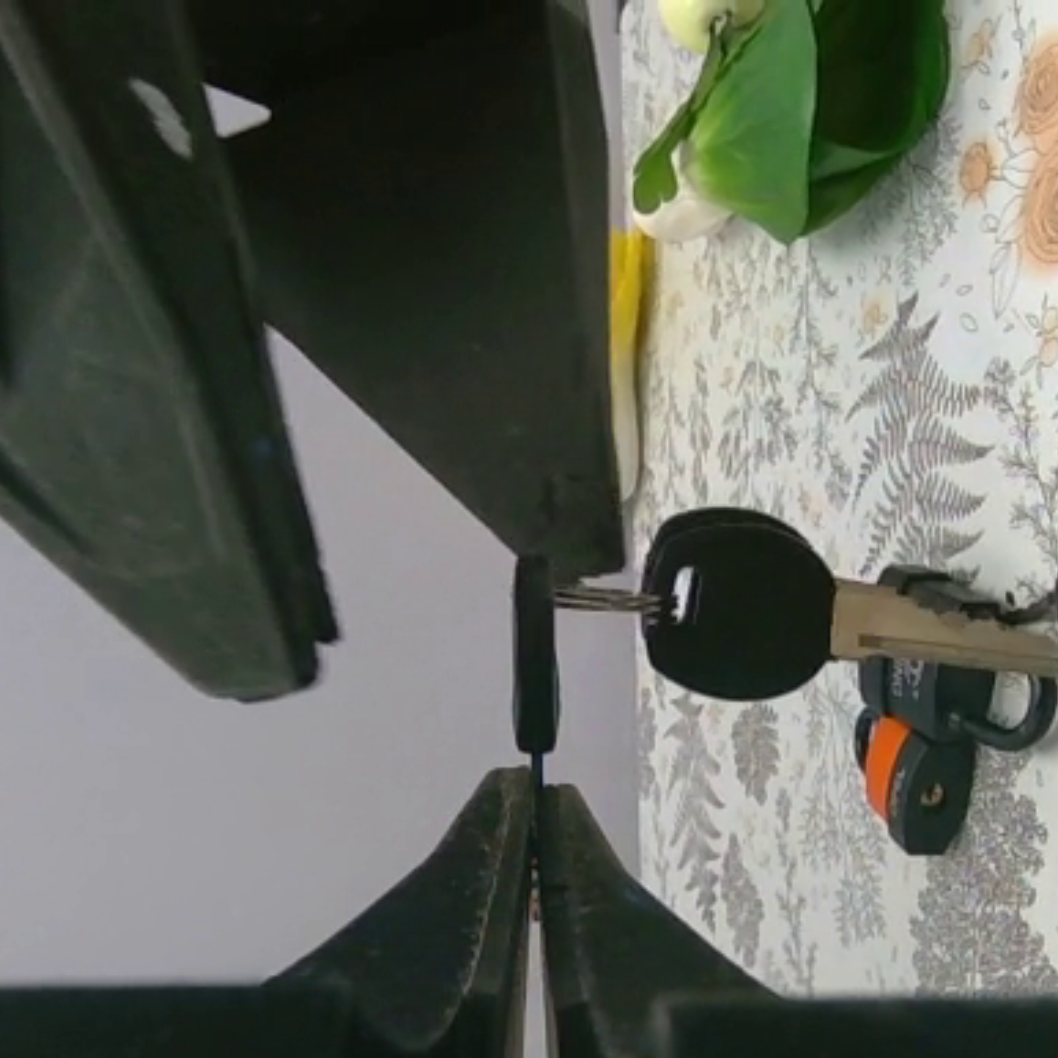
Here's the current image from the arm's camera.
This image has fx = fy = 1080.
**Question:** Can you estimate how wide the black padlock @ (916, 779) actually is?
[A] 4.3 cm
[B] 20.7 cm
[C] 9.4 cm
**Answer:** A

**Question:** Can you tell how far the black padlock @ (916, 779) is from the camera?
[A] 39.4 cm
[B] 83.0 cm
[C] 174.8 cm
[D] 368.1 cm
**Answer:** A

